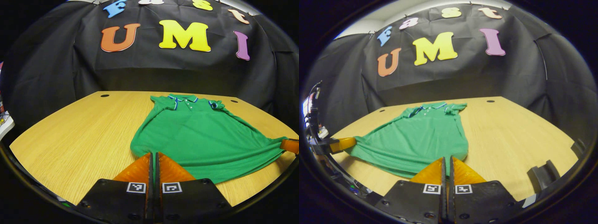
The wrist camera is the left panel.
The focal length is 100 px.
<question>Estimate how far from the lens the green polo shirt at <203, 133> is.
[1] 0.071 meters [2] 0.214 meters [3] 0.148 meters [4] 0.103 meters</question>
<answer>2</answer>
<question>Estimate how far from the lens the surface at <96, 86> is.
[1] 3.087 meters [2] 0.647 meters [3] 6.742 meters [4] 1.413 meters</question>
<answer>2</answer>
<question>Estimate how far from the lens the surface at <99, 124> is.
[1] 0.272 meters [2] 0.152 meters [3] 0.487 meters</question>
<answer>1</answer>
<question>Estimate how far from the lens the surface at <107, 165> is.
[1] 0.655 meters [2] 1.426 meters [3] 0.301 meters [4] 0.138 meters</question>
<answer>4</answer>
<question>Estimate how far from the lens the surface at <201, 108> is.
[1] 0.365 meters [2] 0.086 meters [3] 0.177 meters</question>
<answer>1</answer>
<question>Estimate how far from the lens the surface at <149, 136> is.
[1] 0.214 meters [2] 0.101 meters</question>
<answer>1</answer>
